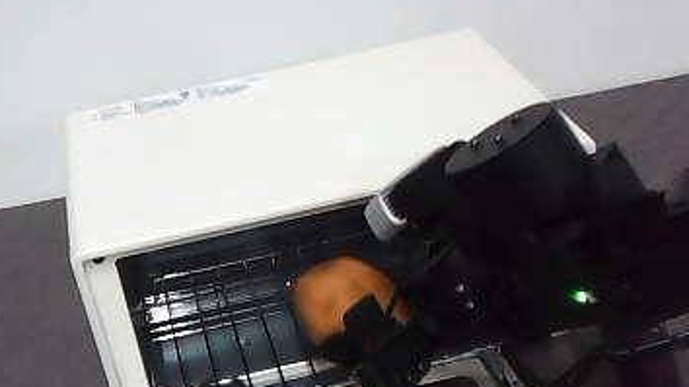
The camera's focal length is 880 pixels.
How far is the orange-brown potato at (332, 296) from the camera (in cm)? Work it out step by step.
Real span ≈ 6.6 cm
Opposite edges: (298, 315), (380, 271)
Span in pixels = √((380 - 298)² + (315 - 271)²) = 93 px
Depth = focal length · real span / span in pixels = 880 · 6.6 / 93 = 62.5 cm
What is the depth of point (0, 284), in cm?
90.1
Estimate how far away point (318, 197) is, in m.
0.58
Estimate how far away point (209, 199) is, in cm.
59.7
